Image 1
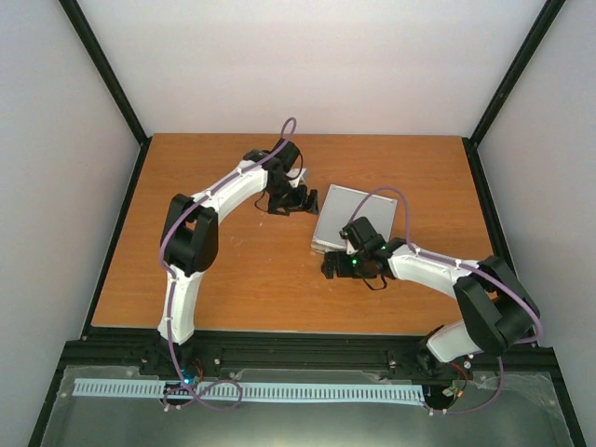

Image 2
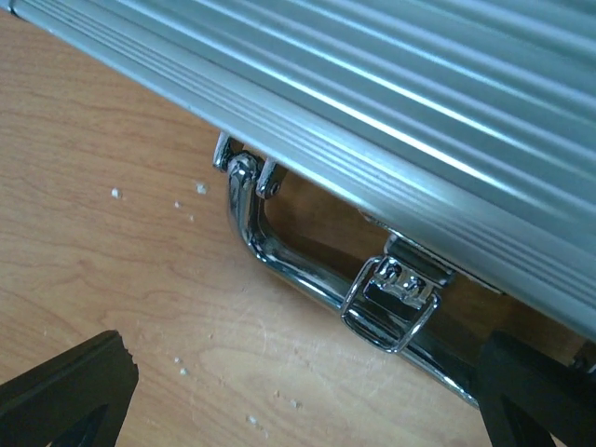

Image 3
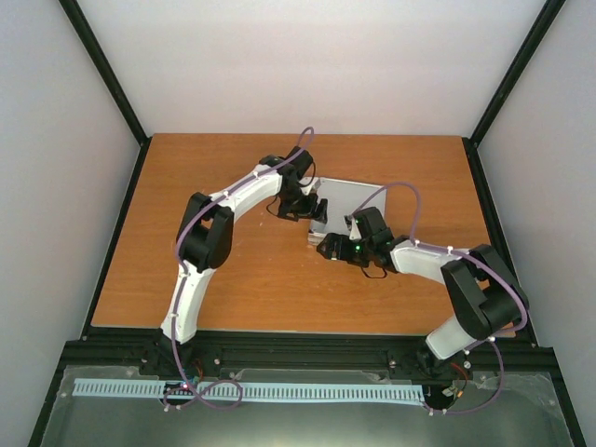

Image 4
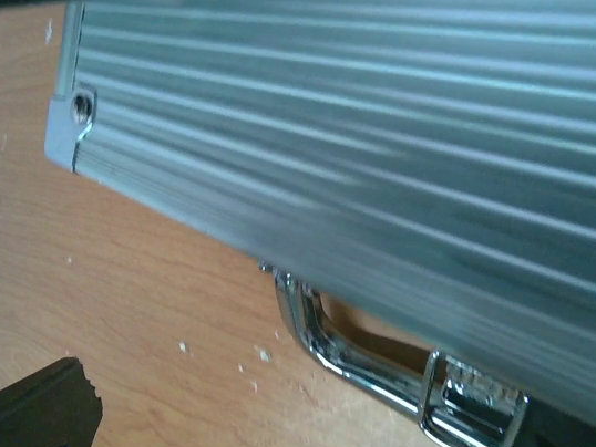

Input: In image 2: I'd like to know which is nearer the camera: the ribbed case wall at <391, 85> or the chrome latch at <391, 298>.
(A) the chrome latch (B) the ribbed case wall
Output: (B) the ribbed case wall
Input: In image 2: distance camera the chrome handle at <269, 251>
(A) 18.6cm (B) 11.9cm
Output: (B) 11.9cm
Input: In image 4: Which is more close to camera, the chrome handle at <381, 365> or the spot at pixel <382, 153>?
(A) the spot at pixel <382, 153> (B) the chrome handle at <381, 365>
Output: (A) the spot at pixel <382, 153>
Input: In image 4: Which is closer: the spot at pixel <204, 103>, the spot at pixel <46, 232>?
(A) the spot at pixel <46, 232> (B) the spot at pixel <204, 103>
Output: (B) the spot at pixel <204, 103>
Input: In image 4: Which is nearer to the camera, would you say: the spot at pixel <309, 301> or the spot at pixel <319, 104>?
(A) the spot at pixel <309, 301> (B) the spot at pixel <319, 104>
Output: (B) the spot at pixel <319, 104>
